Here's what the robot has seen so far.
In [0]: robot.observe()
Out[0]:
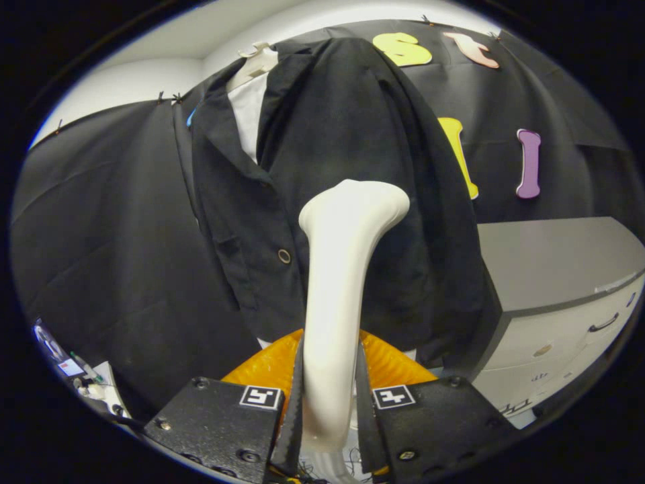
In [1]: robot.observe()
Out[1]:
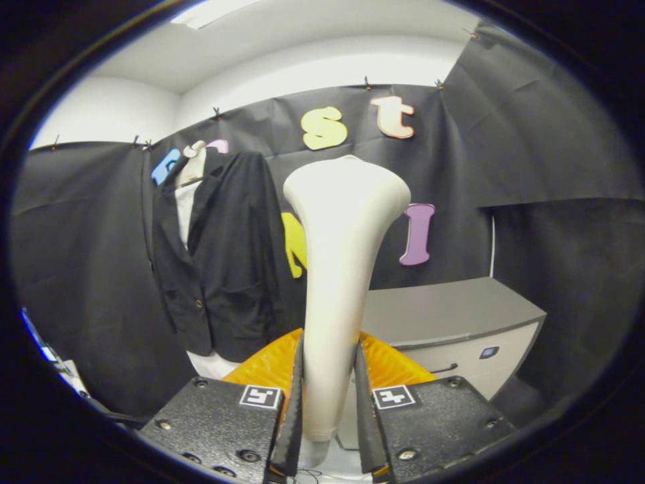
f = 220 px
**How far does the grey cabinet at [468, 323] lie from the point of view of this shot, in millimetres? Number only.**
318

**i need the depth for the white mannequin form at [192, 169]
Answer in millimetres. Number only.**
523

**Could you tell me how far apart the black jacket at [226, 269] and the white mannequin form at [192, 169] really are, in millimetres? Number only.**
362

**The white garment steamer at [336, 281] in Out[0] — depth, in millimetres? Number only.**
128

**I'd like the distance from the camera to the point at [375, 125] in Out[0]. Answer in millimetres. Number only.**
226

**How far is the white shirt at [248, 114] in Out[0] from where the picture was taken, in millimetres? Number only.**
275

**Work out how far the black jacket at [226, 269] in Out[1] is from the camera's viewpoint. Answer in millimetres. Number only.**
478

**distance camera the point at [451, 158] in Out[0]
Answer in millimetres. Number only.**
222

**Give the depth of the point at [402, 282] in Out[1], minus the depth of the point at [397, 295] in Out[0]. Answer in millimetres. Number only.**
604

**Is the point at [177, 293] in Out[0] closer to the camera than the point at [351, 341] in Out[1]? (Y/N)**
N.

